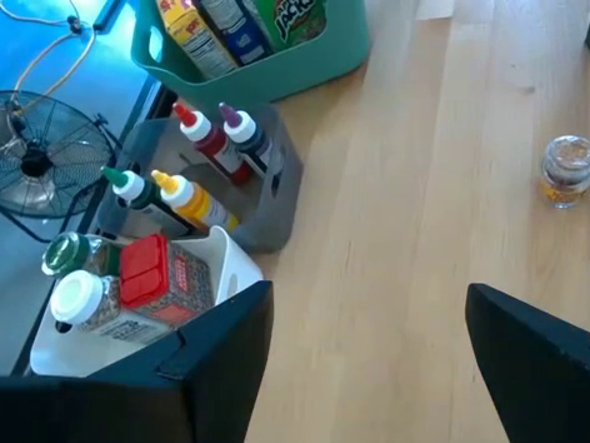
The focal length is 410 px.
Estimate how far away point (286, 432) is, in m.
0.350
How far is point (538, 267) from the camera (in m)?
0.339
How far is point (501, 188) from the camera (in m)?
0.378
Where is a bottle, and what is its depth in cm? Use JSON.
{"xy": [184, 194], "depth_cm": 37.7}
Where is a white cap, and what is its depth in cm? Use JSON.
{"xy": [75, 298], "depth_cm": 33.4}
